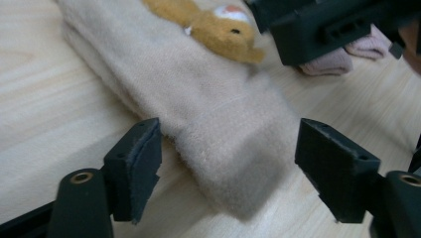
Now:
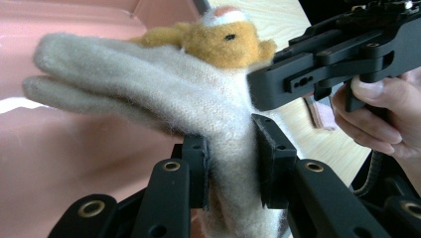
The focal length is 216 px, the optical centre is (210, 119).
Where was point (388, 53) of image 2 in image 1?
out of view
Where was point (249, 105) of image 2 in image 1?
moved
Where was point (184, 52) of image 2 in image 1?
moved
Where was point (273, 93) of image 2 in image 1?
moved
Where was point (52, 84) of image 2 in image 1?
moved
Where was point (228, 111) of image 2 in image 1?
moved
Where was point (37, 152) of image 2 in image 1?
out of view
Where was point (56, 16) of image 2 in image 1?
out of view
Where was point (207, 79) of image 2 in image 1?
moved
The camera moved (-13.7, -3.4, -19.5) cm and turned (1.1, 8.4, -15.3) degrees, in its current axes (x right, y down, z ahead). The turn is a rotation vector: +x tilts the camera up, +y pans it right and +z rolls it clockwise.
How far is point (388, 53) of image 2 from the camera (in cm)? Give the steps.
Match in image 1: out of view, so can't triangulate
Depth by eye ≈ 12.4 cm
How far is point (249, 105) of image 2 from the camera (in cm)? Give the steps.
Match in image 1: it moved, so can't triangulate
Depth by eye ≈ 12.7 cm
